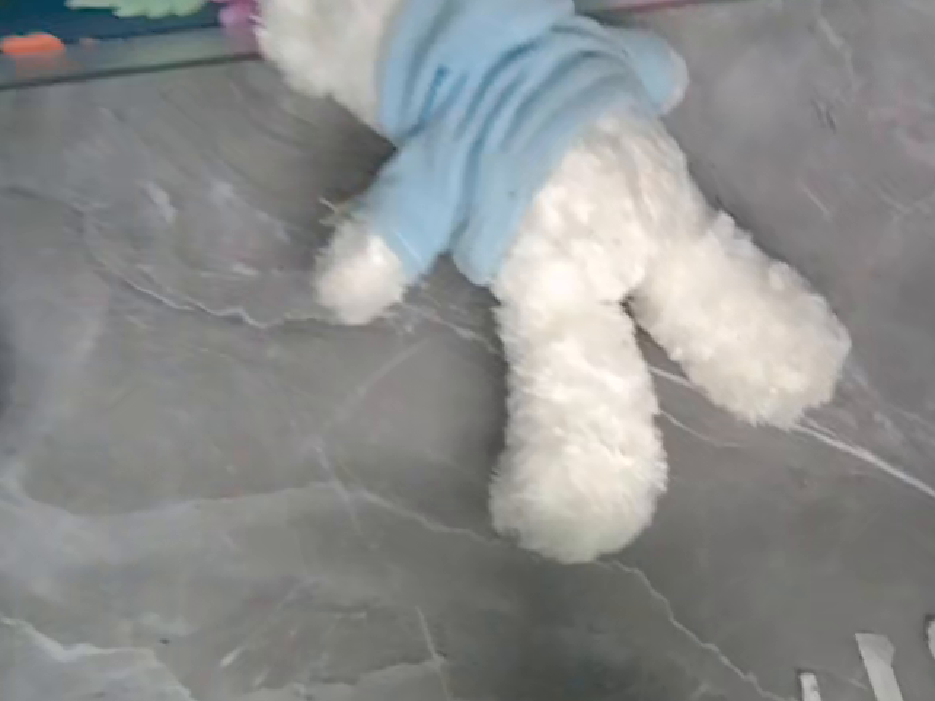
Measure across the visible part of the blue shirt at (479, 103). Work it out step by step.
True size ≈ 12.4 cm
Edges: (363, 216), (574, 12)
Size in pixels = sqrt((574 - 363)^2 + (216 - 12)^2) = 293 px
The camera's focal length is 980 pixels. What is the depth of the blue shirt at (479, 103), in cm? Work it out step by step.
Distance = focal length * true size / size in pixels = 980 * 12.4 / 293 = 41.5 cm
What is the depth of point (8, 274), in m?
0.479
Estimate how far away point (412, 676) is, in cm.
41.8
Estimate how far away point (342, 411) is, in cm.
46.1
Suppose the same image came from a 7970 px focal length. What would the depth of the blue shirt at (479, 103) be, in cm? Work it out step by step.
Distance = focal length * true size / size in pixels = 7970 * 12.4 / 293 = 337.3 cm
